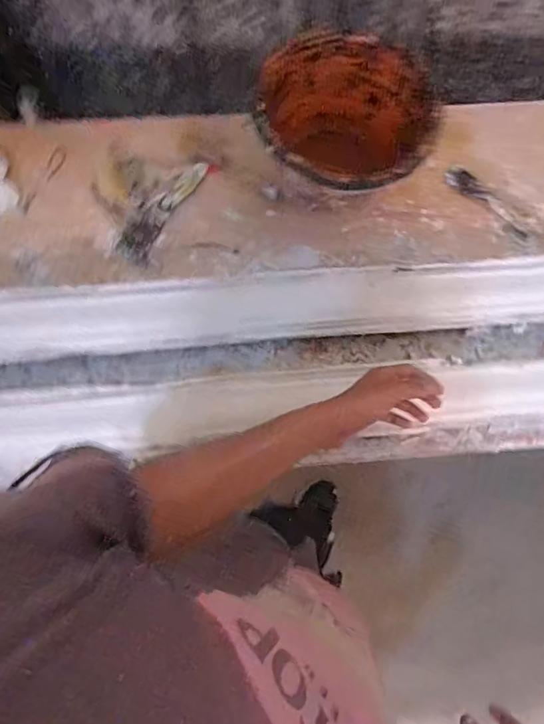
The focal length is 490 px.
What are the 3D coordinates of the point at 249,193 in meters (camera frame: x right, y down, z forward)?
(-0.036, -0.271, 0.795)

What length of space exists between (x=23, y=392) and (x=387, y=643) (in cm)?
152.8

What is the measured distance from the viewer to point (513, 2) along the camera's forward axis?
1146 mm

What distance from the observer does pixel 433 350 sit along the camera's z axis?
29.71 inches

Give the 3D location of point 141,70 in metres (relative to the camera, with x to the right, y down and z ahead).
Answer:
(-0.337, -0.756, 1.281)

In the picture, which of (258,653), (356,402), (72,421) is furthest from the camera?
(72,421)

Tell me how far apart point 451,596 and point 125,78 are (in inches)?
73.23

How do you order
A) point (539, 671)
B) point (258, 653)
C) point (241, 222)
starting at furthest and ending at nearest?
point (539, 671), point (241, 222), point (258, 653)

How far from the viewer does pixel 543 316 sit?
73.4 centimetres

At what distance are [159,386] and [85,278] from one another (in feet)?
0.75

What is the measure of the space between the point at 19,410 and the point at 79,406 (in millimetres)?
81

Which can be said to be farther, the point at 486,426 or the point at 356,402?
the point at 486,426

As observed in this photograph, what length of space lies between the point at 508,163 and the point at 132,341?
702 mm

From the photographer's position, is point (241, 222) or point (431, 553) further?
point (431, 553)

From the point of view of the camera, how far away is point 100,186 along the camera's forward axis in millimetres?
793

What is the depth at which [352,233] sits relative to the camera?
797 mm

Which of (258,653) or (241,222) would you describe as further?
(241,222)

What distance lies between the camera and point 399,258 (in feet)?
2.64

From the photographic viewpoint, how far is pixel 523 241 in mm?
819

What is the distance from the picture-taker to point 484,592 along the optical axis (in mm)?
1652

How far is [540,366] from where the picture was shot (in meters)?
0.70

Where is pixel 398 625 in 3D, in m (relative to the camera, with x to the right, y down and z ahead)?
(0.429, 0.893, 1.674)

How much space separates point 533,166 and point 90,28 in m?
1.02
